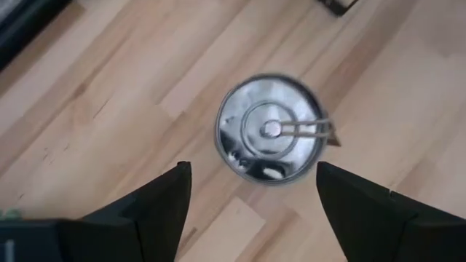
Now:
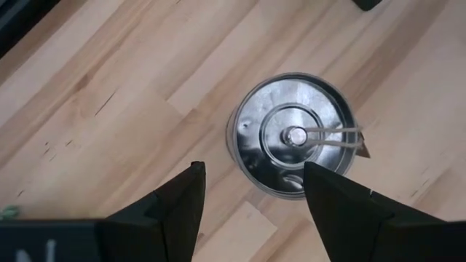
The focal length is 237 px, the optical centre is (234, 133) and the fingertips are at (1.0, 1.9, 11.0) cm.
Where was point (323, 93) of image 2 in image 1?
[296, 90]
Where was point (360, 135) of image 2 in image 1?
[330, 125]
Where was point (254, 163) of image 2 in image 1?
[237, 156]
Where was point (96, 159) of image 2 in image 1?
[93, 161]
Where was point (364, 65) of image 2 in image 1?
[339, 66]
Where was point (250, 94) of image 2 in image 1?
[230, 94]
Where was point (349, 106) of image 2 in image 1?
[319, 101]
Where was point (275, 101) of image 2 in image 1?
[253, 99]
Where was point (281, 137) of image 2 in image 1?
[260, 131]
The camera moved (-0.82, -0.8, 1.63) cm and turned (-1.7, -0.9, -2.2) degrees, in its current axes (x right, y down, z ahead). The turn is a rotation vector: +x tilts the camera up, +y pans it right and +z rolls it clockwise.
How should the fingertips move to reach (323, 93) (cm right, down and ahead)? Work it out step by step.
Match in image 1: (296, 90)
Lens distortion: small
With the camera's turn undone = (296, 90) rotated by (1.7, 0.9, 2.2) degrees = (302, 85)
Shift in x = 302 − 323 = -21 px
Pixels from centre = 302 − 234 = 68 px
Depth = (focal length × move right − pixels from centre × move ahead) ÷ shift = (237 × (-0.82) − 68 × 1.63) ÷ (-21) = (-194.34 − 110.84) ÷ (-21) = -305.18 ÷ (-21) = 14.5 cm
Right of the camera = (x − centre x) × depth ÷ focal length = (323 − 234) × 14.5 ÷ 237 = 5.4 cm
Down from the camera = (y − centre y) × depth ÷ focal length = (93 − 133) × 14.5 ÷ 237 = -2.4 cm
From the fingertips = (right, down, depth) − fingertips = (5.4, -2.4, 14.5) − (1.0, 1.9, 11.0) = (4.4, -4.3, 3.5) cm
Between the fingers? no
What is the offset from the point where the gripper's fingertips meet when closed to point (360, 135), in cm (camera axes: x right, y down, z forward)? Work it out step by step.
Match in image 1: (330, 125)
Lens distortion: small
With the camera's turn undone = (330, 125) rotated by (1.7, 0.9, 2.2) degrees = (335, 122)
Shift in x = 335 − 360 = -25 px
Pixels from centre = 335 − 234 = 101 px
Depth = (focal length × move right − pixels from centre × move ahead) ÷ shift = (237 × (-0.82) − 101 × 1.63) ÷ (-25) = (-194.34 − 164.63) ÷ (-25) = -358.97 ÷ (-25) = 14.4 cm
Right of the camera = (x − centre x) × depth ÷ focal length = (360 − 234) × 14.4 ÷ 237 = 7.7 cm
Down from the camera = (y − centre y) × depth ÷ focal length = (135 − 133) × 14.4 ÷ 237 = 0.1 cm
From the fingertips = (right, down, depth) − fingertips = (7.7, 0.1, 14.4) − (1.0, 1.9, 11.0) = (6.7, -1.8, 3.4) cm
Between the fingers? no
